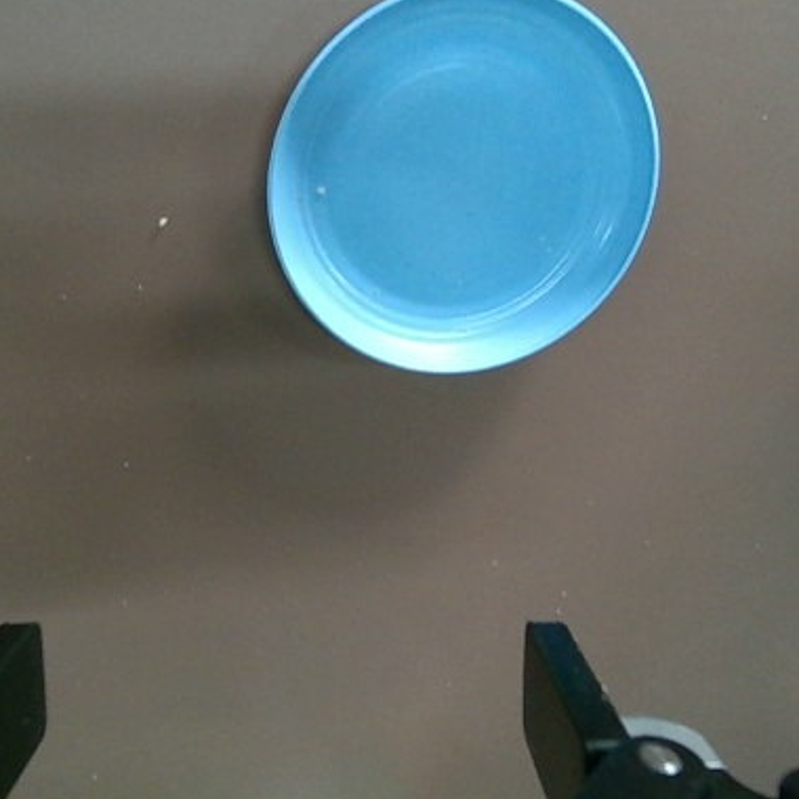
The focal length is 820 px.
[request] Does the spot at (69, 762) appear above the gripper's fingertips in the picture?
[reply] No.
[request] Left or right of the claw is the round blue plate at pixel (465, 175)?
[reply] Right, as far as I can tell.
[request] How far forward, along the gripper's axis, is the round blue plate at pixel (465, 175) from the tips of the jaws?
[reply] 0.266 m more.
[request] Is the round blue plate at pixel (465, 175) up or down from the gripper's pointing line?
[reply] You'd move up.
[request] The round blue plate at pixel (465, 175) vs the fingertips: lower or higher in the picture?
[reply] The round blue plate at pixel (465, 175) is higher in the picture.
